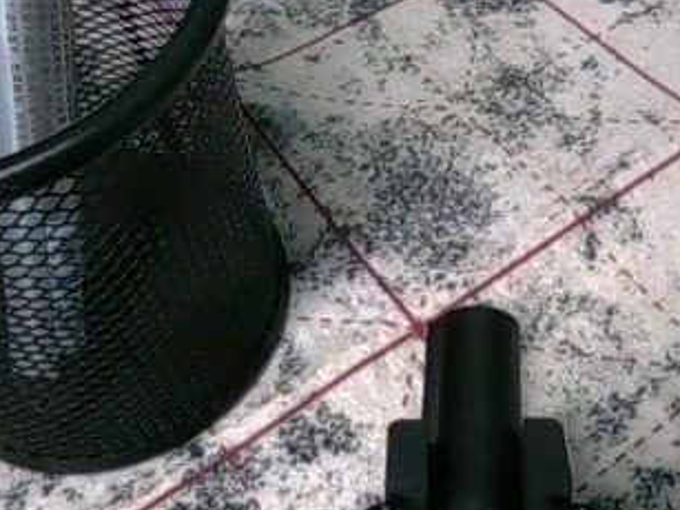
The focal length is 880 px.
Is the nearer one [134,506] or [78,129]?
[78,129]

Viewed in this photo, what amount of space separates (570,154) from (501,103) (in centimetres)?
2.5

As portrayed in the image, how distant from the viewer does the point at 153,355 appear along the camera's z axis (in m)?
0.17

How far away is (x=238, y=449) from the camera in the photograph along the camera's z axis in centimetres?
18.8

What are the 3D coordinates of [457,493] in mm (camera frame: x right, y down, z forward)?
(21, 42, 156)

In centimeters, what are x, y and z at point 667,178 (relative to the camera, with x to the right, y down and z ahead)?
(8.4, -1.9, 21.5)

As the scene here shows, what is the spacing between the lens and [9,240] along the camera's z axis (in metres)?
0.12

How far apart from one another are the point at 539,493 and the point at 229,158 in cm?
7.9

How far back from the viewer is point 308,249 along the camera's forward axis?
214 mm

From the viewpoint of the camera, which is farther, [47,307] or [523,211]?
[523,211]

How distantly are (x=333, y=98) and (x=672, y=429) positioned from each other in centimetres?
12.4

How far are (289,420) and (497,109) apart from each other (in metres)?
0.10

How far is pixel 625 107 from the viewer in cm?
23.0

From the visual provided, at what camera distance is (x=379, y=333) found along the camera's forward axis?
199mm

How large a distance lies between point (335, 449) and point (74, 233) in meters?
0.08

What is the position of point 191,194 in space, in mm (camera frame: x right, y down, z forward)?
(-24, -10, 146)

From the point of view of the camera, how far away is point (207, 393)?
185 mm

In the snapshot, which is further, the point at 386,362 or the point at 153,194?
the point at 386,362

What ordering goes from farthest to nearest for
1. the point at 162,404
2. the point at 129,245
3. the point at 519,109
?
the point at 519,109 > the point at 162,404 > the point at 129,245

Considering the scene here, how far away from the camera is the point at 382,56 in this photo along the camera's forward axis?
0.25 m

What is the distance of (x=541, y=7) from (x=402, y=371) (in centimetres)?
12.7

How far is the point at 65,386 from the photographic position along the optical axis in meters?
0.16

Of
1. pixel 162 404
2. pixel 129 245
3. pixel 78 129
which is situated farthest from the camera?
pixel 162 404
